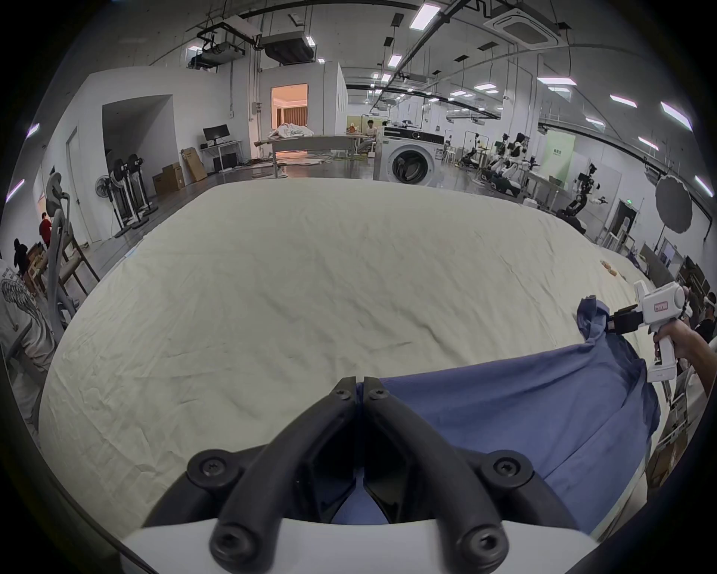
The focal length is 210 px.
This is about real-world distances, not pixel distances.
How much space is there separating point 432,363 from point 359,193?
1.883 ft

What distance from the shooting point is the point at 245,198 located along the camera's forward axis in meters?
0.575

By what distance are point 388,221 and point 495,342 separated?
0.347 meters

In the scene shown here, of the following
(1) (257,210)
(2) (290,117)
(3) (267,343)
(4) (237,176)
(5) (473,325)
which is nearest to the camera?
(3) (267,343)

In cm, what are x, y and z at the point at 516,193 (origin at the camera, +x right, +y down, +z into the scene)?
(353.1, -212.3, 358.6)

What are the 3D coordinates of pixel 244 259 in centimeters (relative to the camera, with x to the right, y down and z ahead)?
(-19.5, -4.8, 32.6)

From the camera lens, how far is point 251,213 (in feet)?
1.573

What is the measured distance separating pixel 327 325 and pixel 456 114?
28.821ft

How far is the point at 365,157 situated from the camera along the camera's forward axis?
5130 millimetres

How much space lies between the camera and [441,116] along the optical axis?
552.9 cm

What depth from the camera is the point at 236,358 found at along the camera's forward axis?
0.194m

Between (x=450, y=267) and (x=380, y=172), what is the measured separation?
175.2 centimetres

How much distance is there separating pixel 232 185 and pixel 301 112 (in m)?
6.594

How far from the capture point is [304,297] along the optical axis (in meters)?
0.271

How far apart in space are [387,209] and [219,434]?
559 mm

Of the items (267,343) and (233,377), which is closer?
(233,377)

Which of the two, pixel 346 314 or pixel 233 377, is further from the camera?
pixel 346 314

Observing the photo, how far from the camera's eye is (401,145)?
1.582 m

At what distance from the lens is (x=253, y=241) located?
372 mm

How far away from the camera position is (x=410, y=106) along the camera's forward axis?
17.798ft

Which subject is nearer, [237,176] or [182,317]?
[182,317]

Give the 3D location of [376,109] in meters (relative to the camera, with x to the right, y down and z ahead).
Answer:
(0.594, -6.161, 5.626)

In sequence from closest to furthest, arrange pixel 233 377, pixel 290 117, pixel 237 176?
pixel 233 377 < pixel 237 176 < pixel 290 117
